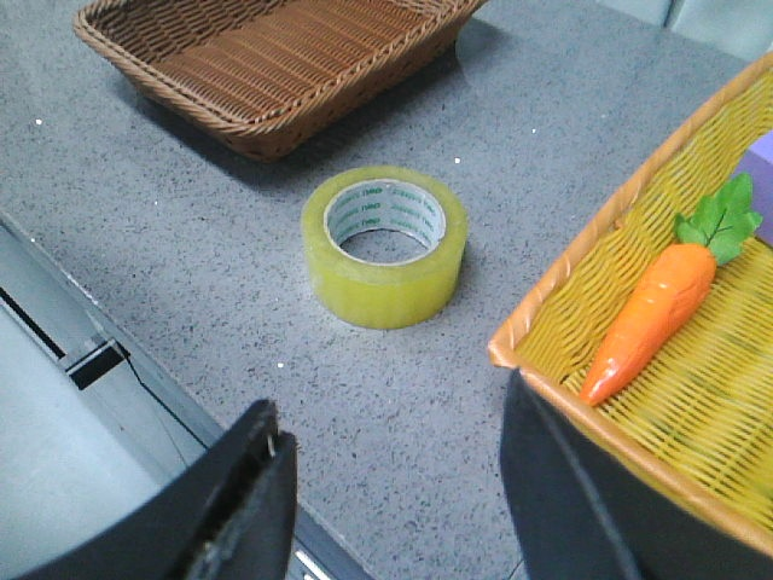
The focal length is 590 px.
Input: which direction should the robot hand go, and how much, to face the purple cube at [757, 157] straight on
Measure in m.
Output: right: 0.251 meters, up: 0.003 meters
Input: hmm, the tape at [371, 295]... left of my hand or right?
Output: left
Input: Would you say the yellow basket at [689, 428] is left or right of the gripper?
Output: right
Input: If I'm looking through this camera, how far away is the orange carrot at [674, 284] in m?
Output: approximately 0.374 meters
Input: To center the gripper on the orange carrot at [674, 284], go left or right?
Output: right
